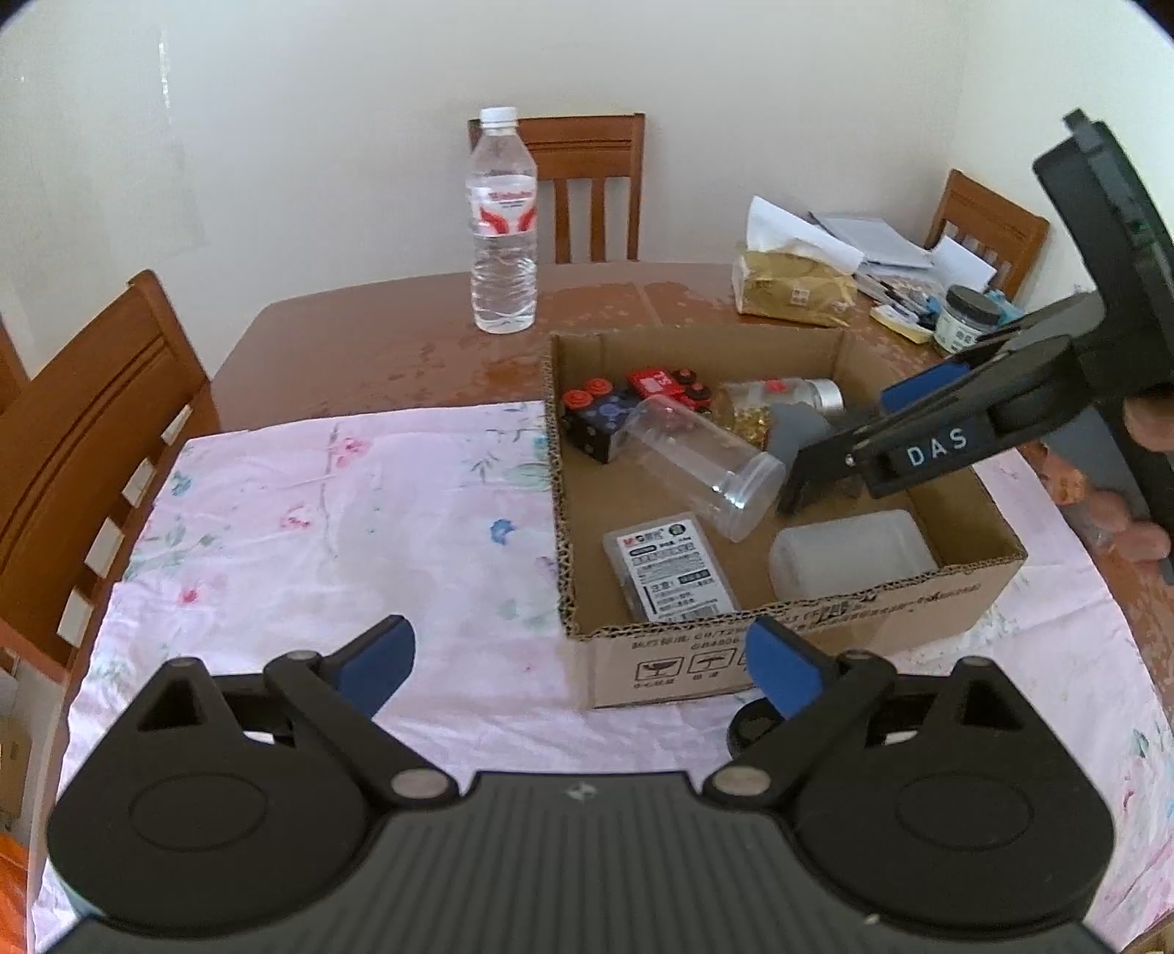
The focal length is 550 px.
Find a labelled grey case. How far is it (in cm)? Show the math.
Position in the image: (669, 574)
Opposite edges: (624, 593), (713, 554)
Span in the image = √((713 - 624)² + (593 - 554)²) = 97 px
Actual span ≈ 5.3 cm
Distance = focal length × actual span / span in the image = 550 × 5.3 / 97 = 30.1 cm
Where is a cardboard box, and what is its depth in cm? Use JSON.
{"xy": [893, 619], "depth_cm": 23.1}
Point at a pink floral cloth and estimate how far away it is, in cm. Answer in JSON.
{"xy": [329, 527], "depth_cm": 33.5}
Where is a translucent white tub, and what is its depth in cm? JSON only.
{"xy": [851, 557], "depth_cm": 25.4}
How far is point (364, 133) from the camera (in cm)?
95.8
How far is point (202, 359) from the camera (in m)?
1.253
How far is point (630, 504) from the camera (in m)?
0.336
